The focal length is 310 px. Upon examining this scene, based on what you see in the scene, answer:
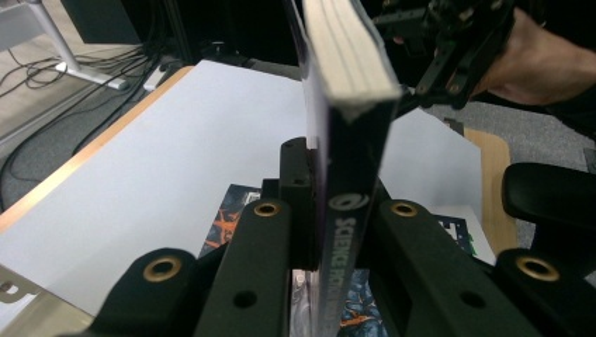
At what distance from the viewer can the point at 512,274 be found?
2.26 inches

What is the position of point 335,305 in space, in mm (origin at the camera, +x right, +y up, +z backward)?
(11, -39, -86)

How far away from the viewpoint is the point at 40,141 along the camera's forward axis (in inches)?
56.20

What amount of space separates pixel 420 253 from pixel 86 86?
2.117 metres

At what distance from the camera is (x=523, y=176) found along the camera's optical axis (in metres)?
0.392

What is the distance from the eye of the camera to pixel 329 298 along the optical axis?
83 millimetres

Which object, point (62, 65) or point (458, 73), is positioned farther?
point (62, 65)

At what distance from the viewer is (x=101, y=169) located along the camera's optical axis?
1.342 feet

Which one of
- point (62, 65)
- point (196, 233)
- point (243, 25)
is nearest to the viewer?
point (196, 233)

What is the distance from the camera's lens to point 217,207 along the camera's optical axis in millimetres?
366

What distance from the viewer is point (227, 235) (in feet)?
1.024

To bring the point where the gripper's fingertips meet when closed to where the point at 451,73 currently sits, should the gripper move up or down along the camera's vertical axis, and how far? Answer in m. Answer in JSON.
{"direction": "up", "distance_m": 0.078}

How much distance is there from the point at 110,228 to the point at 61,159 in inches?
51.71

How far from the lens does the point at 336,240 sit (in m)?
0.066

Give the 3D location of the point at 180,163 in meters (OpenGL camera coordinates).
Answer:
(-0.159, 0.006, -0.414)

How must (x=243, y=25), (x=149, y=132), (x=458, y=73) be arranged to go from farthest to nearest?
(x=243, y=25), (x=149, y=132), (x=458, y=73)

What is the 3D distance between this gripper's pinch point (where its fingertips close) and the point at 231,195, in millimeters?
249

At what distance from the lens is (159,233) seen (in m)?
0.343

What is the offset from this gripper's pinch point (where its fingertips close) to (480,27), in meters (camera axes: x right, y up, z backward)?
(0.123, 0.110, -0.106)

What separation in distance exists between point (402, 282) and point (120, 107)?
183.8 cm

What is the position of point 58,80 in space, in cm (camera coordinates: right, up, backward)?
(-138.8, 50.9, -175.5)

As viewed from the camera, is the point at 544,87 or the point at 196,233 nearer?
the point at 544,87

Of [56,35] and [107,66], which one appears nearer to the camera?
[56,35]

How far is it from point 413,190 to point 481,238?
9.2cm

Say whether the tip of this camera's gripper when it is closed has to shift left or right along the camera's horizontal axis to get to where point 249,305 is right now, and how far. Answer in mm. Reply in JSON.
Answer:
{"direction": "left", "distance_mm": 18}

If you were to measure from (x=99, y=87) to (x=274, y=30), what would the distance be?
1069 mm

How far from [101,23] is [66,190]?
5.661 feet
